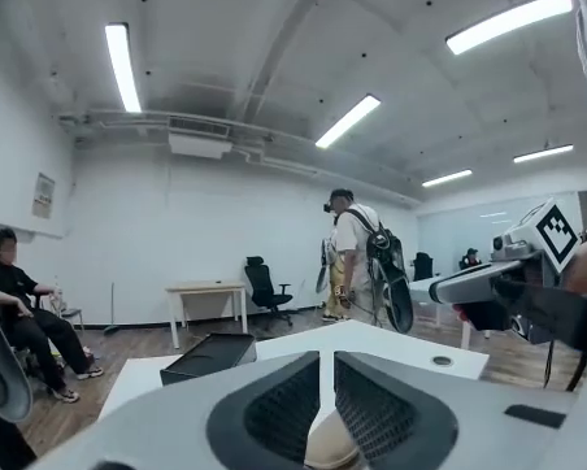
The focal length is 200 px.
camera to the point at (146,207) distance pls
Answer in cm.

280.7 centimeters.

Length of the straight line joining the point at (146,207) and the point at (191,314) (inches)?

71.9 inches.

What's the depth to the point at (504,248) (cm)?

15.8 centimeters.

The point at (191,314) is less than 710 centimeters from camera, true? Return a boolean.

True

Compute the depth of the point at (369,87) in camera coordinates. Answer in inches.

96.9 inches.

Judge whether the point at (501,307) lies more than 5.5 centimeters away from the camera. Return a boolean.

True

